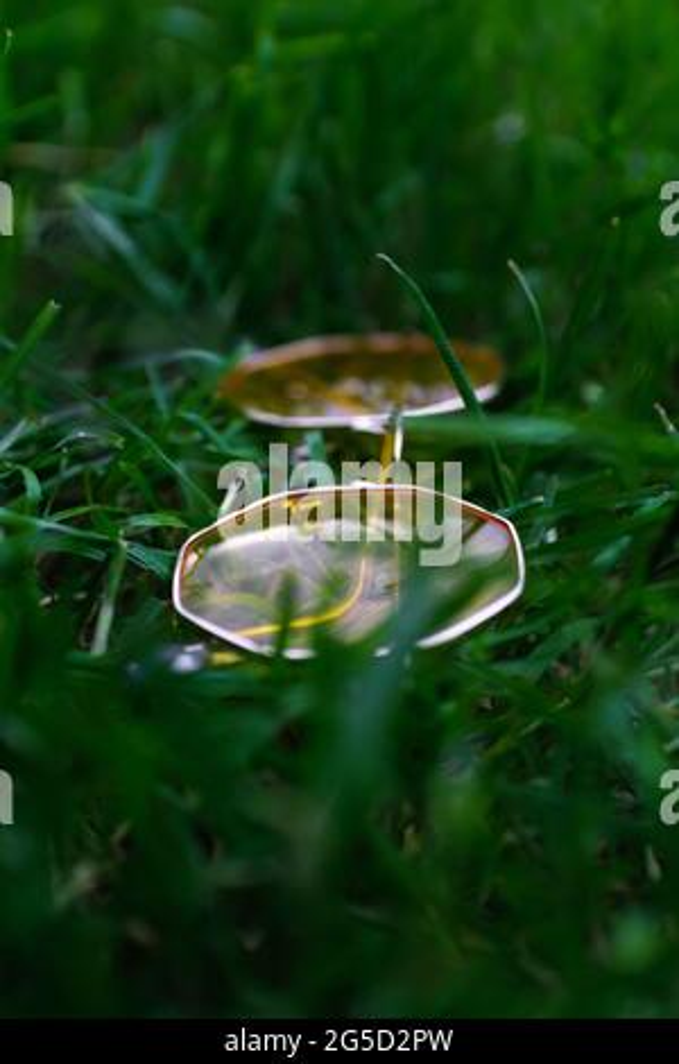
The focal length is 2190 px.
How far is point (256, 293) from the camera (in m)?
0.482
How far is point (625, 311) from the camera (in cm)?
43.4
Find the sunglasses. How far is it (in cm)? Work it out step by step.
Location: (349, 524)
Edge pixels: (286, 655), (426, 338)
Apparent span = sqrt((426 - 286)^2 + (655 - 338)^2) = 347 px
Actual span ≈ 5.8 cm
Depth = focal length * actual span / apparent span = 2190 * 5.8 / 347 = 36.6 cm
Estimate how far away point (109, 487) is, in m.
0.381
